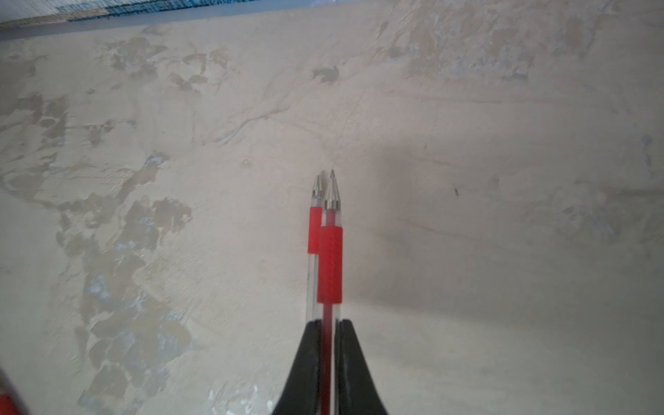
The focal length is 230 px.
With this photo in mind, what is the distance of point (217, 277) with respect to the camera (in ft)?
0.55

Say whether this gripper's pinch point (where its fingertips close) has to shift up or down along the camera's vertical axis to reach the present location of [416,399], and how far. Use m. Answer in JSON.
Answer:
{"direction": "down", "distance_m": 0.053}

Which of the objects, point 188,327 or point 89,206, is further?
point 89,206

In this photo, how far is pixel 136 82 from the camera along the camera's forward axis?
22.6 cm

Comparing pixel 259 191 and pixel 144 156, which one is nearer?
pixel 259 191

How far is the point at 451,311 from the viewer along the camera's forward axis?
0.458ft

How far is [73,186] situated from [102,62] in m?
0.13

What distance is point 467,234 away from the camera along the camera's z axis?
0.15m

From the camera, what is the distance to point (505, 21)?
0.18 metres

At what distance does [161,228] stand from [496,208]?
0.24 metres

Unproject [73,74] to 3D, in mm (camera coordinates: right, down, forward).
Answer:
(-265, -127, 244)

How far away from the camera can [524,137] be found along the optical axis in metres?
0.16

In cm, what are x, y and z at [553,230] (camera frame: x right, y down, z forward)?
(13.6, 1.4, 14.1)

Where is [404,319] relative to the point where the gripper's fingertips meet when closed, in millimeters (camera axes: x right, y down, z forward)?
(48, 15, 48)

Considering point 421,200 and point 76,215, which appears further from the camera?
point 76,215

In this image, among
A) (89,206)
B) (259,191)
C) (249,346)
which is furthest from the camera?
(89,206)

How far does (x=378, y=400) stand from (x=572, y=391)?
0.458 feet

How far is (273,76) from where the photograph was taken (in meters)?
0.20

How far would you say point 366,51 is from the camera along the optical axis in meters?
0.19

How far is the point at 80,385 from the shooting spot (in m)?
0.17

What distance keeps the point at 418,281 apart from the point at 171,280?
175 mm

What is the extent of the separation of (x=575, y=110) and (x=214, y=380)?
0.956ft

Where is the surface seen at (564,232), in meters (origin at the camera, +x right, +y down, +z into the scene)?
(0.142, 0.016, 0.140)

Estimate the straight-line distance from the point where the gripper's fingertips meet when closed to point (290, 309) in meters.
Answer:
0.07

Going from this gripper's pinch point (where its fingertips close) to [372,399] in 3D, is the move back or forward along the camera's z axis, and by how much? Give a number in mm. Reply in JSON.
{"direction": "back", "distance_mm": 35}

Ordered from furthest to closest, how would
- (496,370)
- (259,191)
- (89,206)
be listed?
(89,206)
(259,191)
(496,370)
